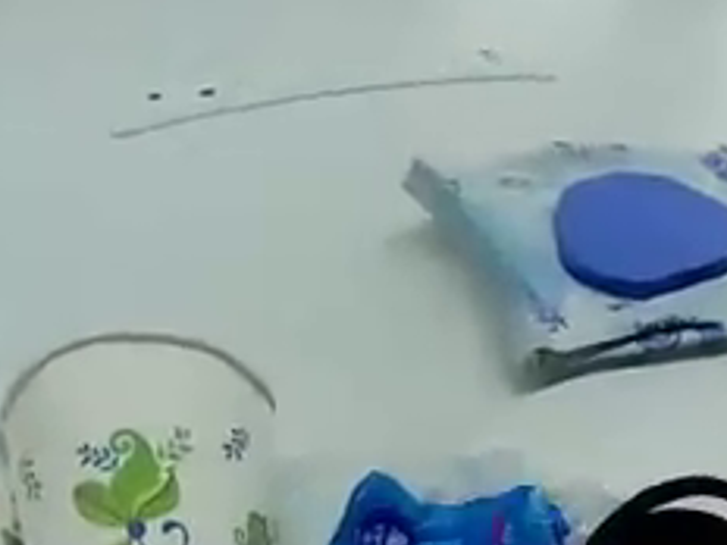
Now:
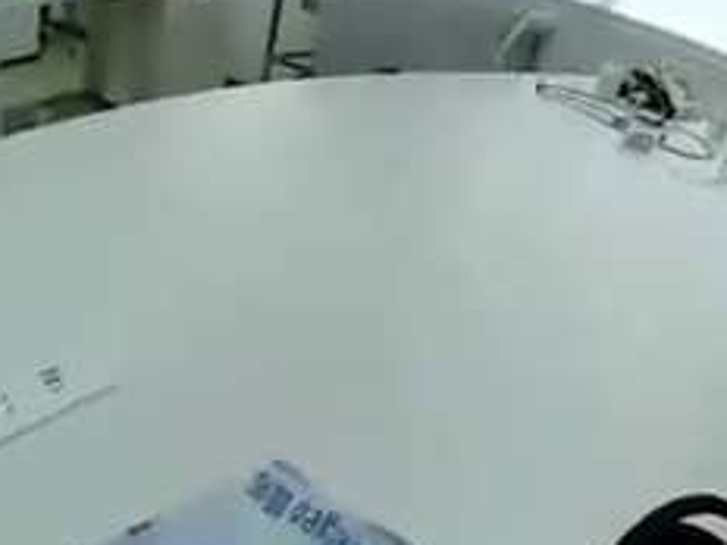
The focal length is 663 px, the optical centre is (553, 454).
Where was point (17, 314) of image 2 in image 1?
[434, 18]
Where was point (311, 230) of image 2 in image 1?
[689, 41]
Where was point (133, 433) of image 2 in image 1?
[579, 108]
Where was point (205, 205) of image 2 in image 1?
[588, 0]
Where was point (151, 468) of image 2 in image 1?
[602, 131]
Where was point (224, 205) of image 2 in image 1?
[606, 4]
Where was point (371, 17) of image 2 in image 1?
out of view
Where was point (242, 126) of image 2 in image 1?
out of view
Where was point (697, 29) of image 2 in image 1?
out of view
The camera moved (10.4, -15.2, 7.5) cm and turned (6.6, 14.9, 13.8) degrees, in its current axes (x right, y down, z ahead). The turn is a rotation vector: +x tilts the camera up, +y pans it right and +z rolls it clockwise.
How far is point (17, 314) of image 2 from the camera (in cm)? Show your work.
In image 1: (434, 18)
Lens distortion: too large to triangulate
Estimated depth ≈ 35.3 cm
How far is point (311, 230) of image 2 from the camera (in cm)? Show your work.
In image 1: (689, 41)
Lens distortion: too large to triangulate
Estimated depth ≈ 53.9 cm
